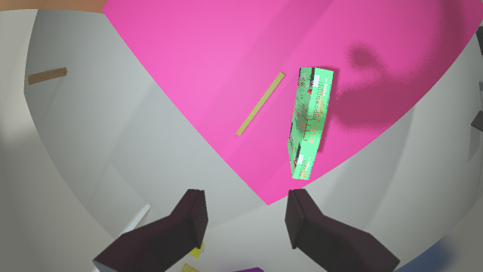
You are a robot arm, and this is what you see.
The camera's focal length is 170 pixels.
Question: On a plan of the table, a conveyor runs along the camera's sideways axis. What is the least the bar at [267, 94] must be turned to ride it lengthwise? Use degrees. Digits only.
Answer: 56

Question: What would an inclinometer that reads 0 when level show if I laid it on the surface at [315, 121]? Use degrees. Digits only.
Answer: 0

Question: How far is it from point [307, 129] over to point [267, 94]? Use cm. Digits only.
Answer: 13.6

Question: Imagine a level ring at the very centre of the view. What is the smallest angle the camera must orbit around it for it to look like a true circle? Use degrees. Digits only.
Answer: 24

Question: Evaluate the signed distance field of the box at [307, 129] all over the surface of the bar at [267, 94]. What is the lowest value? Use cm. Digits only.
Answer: 2.8

